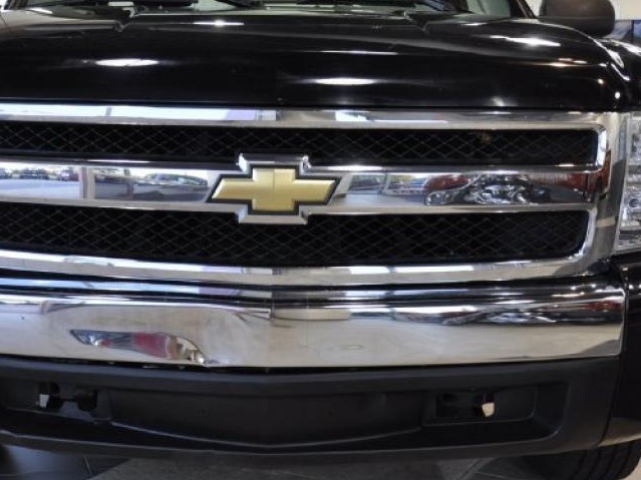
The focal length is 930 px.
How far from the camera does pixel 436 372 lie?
5.23 feet

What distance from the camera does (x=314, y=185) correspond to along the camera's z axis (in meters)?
1.55

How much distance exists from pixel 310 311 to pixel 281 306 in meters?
0.05

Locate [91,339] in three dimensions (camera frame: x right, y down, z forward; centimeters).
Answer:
(-38, 17, 154)

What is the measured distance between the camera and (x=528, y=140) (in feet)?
5.42

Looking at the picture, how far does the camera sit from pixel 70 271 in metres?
1.57

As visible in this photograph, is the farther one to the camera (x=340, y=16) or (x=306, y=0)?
(x=306, y=0)

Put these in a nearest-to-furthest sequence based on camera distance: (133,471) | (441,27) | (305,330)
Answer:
(305,330) → (441,27) → (133,471)

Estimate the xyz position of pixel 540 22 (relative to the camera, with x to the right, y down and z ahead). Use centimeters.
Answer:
(48, -48, 206)

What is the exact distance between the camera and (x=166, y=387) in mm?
1552

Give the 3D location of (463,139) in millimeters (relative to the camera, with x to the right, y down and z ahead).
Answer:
(246, -174, 1626)

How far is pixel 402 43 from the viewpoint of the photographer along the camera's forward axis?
1656 millimetres

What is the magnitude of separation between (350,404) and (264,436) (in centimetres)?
16

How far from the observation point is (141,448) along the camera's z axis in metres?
1.60

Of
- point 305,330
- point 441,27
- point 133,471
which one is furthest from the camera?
point 133,471

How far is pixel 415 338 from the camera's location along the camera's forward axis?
157cm

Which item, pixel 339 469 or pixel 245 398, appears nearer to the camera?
pixel 245 398

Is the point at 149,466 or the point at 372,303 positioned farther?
the point at 149,466

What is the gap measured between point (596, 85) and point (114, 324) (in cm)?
93

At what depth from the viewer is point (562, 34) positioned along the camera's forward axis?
1832 millimetres

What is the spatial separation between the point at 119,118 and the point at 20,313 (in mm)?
367

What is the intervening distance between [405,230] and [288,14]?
1.83ft

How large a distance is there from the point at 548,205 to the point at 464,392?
36 centimetres
